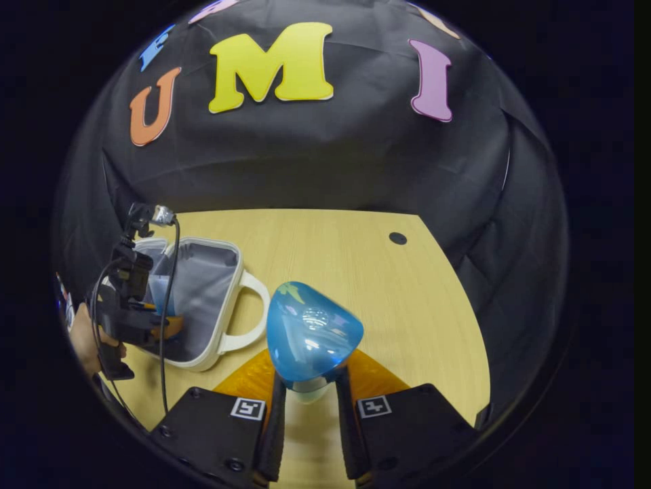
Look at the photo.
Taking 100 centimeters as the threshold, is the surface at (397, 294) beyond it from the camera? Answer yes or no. No.
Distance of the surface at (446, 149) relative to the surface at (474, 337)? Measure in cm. About 63.2 centimeters.
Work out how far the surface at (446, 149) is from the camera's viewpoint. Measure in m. About 0.600 meters.
